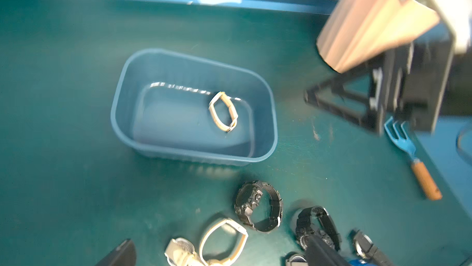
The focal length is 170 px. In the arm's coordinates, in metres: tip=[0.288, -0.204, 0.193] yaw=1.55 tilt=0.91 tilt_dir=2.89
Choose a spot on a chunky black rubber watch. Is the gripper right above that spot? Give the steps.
Chunky black rubber watch: pixel (250, 194)
Going straight down, the gripper lands at: (184, 225)
Gap right in the picture ≈ 0.088 m
Gap up in the picture ≈ 0.040 m
Picture right, in the arm's axes = (cos(yaw), sin(yaw)) = (cos(1.55), sin(1.55)) = (0.021, 1.000)
Picture up, in the arm's axes = (-sin(yaw), cos(yaw)) = (-1.000, 0.021)
Move = gap right · picture right + gap up · picture up = 0.088 · (0.021, 1.000) + 0.040 · (-1.000, 0.021) = (-0.038, 0.089) m
New position = tip + move = (0.288, -0.204) + (-0.038, 0.089) = (0.250, -0.115) m
Distance to move = √((-0.038)² + 0.089²) = 0.097 m
Lined up (within 0.02 m)? 0.097 ≥ 0.02, so no
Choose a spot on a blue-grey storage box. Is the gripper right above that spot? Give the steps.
Blue-grey storage box: pixel (169, 85)
Going straight down, the gripper lands at: (184, 225)
Gap right in the picture ≈ -0.048 m
Gap up in the picture ≈ 0.220 m
Picture right, in the arm's axes = (cos(yaw), sin(yaw)) = (cos(1.55), sin(1.55)) = (0.021, 1.000)
Picture up, in the arm's axes = (-sin(yaw), cos(yaw)) = (-1.000, 0.021)
Move = gap right · picture right + gap up · picture up = -0.048 · (0.021, 1.000) + 0.220 · (-1.000, 0.021) = (-0.221, -0.043) m
New position = tip + move = (0.288, -0.204) + (-0.221, -0.043) = (0.067, -0.247) m
Distance to move = √((-0.221)² + (-0.043)²) = 0.225 m
Lined up (within 0.02 m)? 0.225 ≥ 0.02, so no
